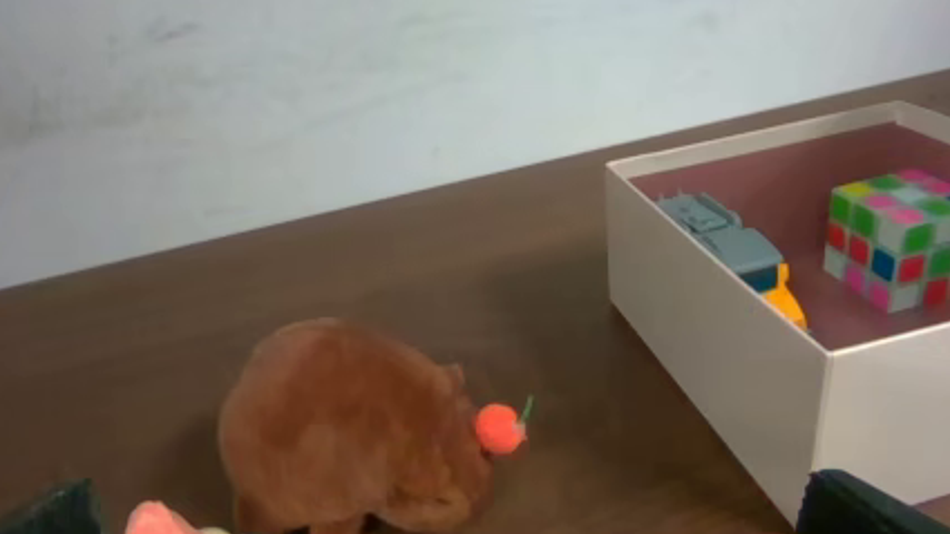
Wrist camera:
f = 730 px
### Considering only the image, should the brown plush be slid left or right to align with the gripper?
right

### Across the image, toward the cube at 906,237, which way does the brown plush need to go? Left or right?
right

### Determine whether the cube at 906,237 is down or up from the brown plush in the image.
up

